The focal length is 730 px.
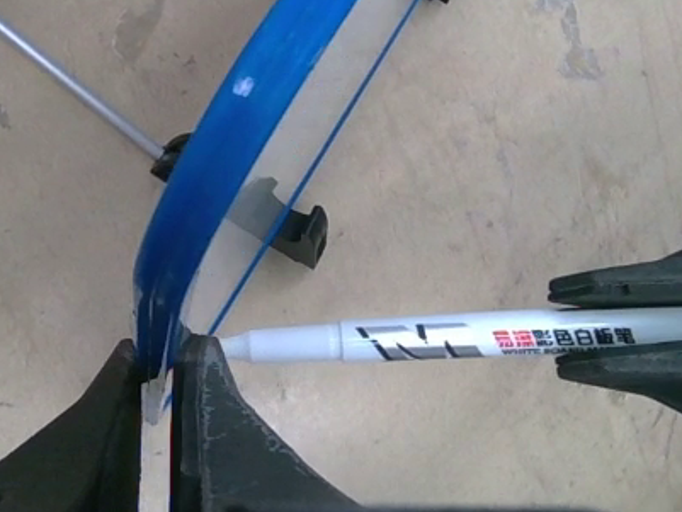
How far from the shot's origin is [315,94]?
31.6 cm

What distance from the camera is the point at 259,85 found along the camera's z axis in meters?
0.10

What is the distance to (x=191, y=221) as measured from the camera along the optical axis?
3.94 inches

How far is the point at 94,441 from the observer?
9.0cm

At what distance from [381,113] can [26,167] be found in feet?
0.53

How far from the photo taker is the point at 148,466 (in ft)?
0.85

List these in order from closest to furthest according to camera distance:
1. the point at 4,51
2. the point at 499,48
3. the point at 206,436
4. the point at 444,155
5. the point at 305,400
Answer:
the point at 206,436 → the point at 4,51 → the point at 305,400 → the point at 444,155 → the point at 499,48

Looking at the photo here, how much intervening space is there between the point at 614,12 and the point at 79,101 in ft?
1.01

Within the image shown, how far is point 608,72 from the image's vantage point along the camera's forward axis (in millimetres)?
419

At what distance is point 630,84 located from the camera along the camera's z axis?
0.43 meters

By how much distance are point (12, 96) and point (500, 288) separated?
23.4 cm

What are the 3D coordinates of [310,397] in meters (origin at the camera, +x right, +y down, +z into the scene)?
(-0.013, 0.057, 0.300)

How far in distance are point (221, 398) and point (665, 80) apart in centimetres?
40.6

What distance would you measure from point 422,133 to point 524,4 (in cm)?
10.2

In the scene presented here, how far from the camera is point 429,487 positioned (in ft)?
1.07

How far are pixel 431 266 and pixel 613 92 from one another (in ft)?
0.53

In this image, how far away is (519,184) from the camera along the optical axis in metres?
0.38

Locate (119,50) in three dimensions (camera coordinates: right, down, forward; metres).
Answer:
(-0.085, -0.080, 0.270)

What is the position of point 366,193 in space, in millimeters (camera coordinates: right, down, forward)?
(10, -28, 326)

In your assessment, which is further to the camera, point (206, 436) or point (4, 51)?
point (4, 51)

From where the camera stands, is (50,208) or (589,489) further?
(589,489)

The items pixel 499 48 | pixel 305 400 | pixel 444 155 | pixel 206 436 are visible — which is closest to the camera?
pixel 206 436

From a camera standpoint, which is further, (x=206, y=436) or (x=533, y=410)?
(x=533, y=410)
